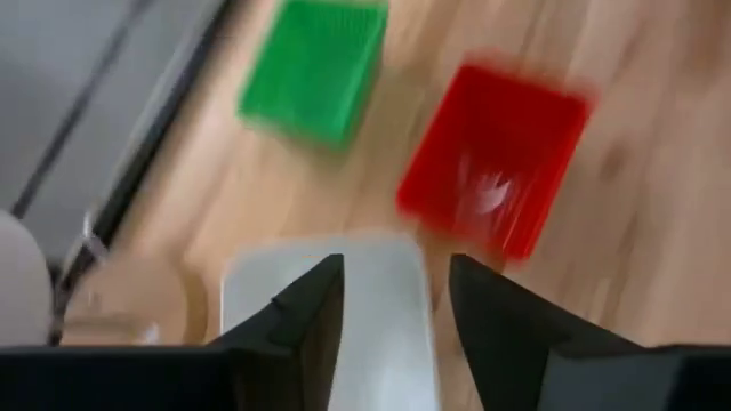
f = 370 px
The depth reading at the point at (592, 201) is 32.5 centimetres.
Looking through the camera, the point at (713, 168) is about 31.4 centimetres away.
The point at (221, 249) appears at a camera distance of 37.2 centimetres.
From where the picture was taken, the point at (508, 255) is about 31.1 centimetres away.
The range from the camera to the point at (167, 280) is 33.9 centimetres.
